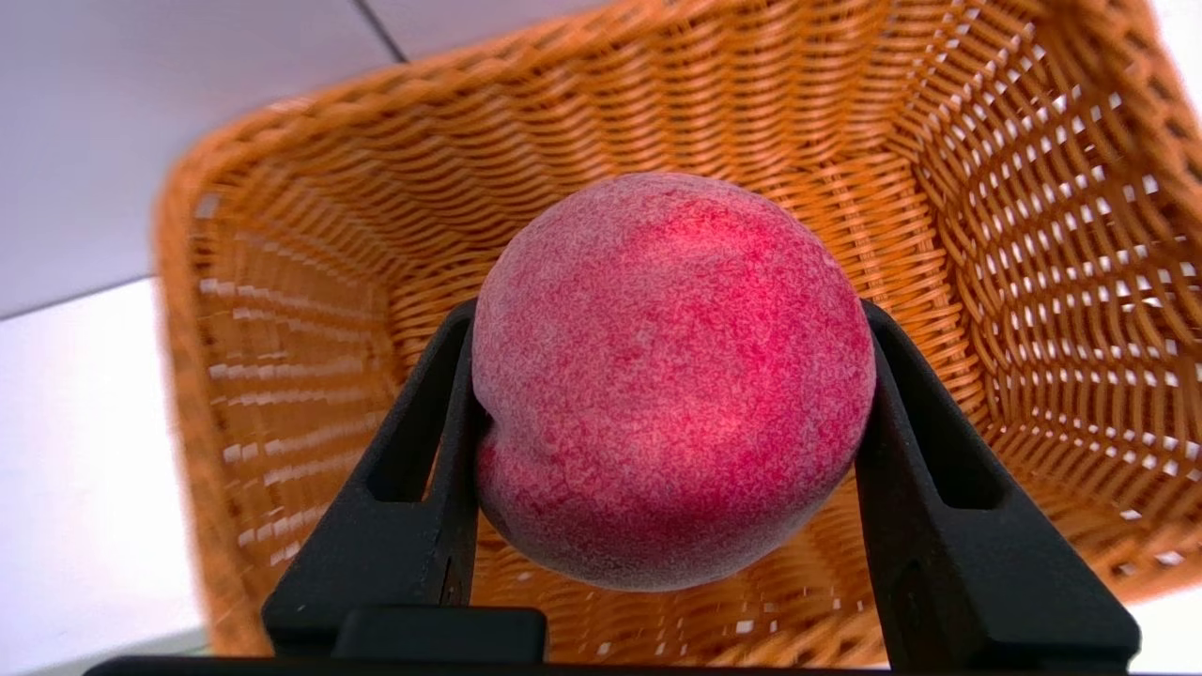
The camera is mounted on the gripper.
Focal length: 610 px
The peach, as compared with the tan basket @ 965,130, is found further to the left in the image.
Pushing the peach to the tan basket @ 965,130 moves it, in depth from the camera, farther
In image terms, the vertical direction the tan basket @ 965,130 must move to reach the peach is down.
